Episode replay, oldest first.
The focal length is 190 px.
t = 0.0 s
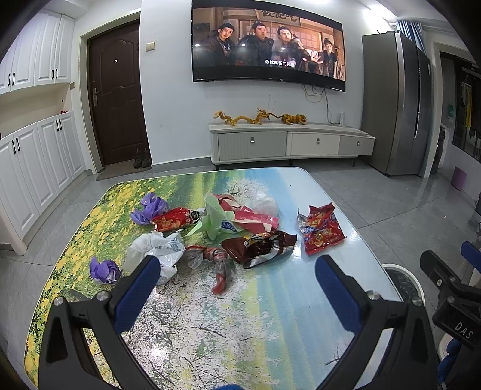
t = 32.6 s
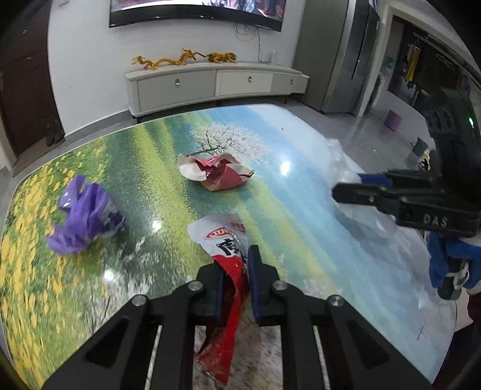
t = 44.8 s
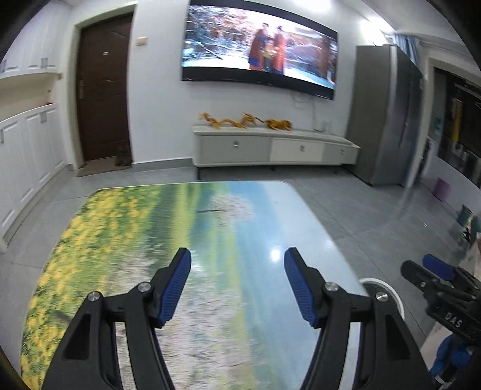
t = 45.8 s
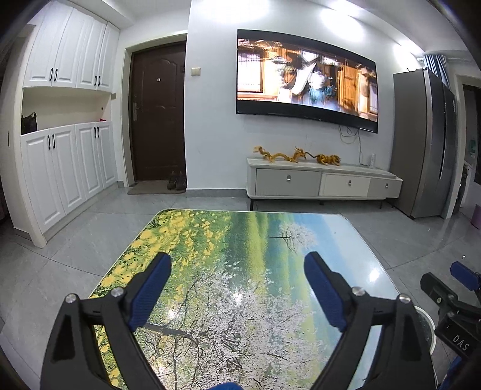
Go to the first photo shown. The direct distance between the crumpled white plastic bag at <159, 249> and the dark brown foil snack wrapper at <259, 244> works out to 13.0 cm.
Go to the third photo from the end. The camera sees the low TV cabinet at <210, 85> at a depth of 117.8 cm.
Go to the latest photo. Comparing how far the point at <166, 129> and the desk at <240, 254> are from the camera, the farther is the point at <166, 129>.
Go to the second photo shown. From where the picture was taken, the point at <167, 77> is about 93.7 cm away.
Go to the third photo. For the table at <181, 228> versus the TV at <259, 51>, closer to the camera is the table.
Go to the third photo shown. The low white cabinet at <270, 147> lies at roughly 152.0 cm from the camera.
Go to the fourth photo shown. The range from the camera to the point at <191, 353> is 17.4 cm.
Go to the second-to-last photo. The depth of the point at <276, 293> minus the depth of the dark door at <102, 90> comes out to -123.6 cm.
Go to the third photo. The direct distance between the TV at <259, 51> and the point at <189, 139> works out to 103.6 cm.
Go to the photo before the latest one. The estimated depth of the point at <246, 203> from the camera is 42.0 cm.
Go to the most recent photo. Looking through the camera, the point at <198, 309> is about 24.5 cm away.
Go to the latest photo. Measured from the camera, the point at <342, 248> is 37.4 cm away.
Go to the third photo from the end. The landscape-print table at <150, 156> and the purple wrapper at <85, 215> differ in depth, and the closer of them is the purple wrapper.
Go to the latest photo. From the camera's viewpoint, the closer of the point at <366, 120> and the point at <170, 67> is the point at <366, 120>.
